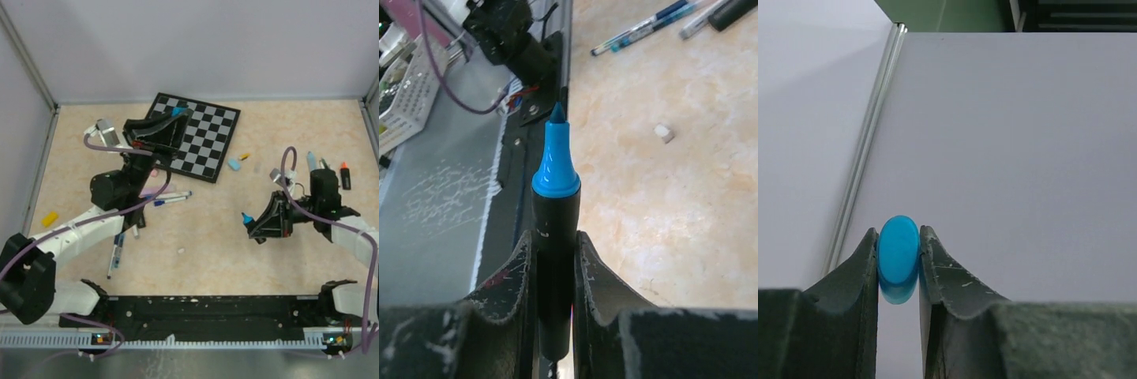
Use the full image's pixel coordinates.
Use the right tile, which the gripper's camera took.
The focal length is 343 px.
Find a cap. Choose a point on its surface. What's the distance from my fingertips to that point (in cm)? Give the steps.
Where the fingertips would meet: at (901, 234), depth ≈ 14.9 cm
Cap: at (898, 251), depth ≈ 11.7 cm
Ahead = object depth - fingertip depth = 11.7 - 14.9 = -3.2 cm
Right of the fingertips ≈ -0.1 cm
Down from the fingertips ≈ 0.2 cm
Distance = sqrt(ahead^2 + right^2 + down^2) = sqrt((-3.2)^2 + (-0.1)^2 + 0.2^2) = 3.2 cm
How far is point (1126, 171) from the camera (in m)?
0.686
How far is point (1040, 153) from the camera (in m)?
0.763
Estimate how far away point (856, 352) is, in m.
0.083
